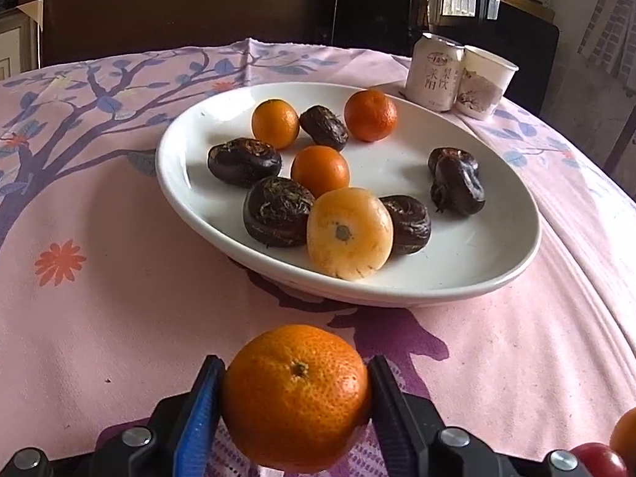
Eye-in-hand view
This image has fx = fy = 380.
0.02 m of clearance, enough for the mandarin? Reply YES or NO. Answer: NO
dist the mandarin @ (295, 397) to the plate @ (478, 261) in m? Answer: 0.164 m
From the camera, how far is the mandarin in m? Answer: 0.095 m
